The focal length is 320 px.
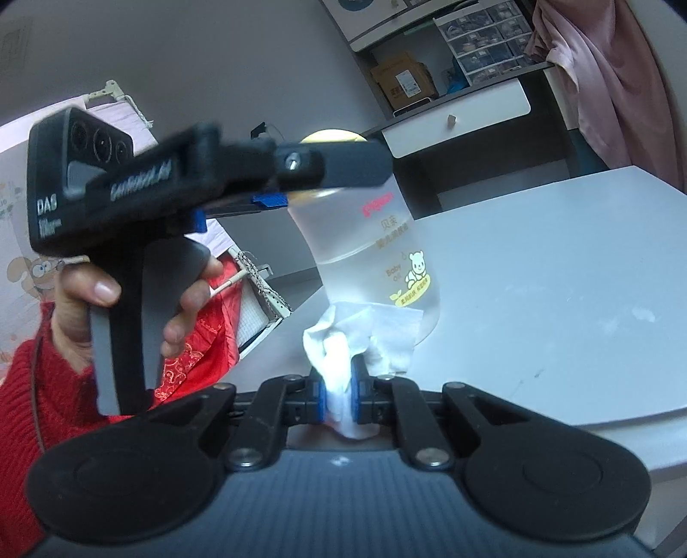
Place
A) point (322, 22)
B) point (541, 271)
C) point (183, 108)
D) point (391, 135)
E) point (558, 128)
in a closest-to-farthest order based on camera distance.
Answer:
point (541, 271)
point (558, 128)
point (391, 135)
point (322, 22)
point (183, 108)

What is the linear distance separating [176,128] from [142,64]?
109.4cm

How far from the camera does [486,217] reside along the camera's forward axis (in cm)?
46.1

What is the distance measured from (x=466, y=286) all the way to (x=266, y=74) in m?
2.87

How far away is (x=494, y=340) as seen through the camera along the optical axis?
206mm

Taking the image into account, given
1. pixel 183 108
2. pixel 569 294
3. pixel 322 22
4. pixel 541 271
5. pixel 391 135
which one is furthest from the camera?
pixel 183 108

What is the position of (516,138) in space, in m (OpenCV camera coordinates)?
(1.092, -1.004, 1.675)

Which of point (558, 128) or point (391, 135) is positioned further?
point (391, 135)

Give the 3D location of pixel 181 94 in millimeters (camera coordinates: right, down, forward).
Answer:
(-1819, -2168, 2606)

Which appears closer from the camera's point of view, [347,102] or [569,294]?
[569,294]

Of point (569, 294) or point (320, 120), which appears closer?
point (569, 294)

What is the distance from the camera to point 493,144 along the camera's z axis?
1.79m

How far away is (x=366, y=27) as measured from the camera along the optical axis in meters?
1.63

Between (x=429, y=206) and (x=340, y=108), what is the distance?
1081mm

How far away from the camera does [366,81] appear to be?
74.94 inches

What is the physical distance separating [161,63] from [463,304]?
404.0cm

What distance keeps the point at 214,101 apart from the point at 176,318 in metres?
3.33

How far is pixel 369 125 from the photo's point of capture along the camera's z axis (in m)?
2.22

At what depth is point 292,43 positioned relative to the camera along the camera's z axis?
2.00 m

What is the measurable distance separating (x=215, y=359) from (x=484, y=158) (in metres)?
2.00

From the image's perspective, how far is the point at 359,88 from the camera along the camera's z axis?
6.799 feet

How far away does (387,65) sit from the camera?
1.77m

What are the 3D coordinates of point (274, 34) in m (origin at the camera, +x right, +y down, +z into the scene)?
(-0.636, -2.208, 1.987)
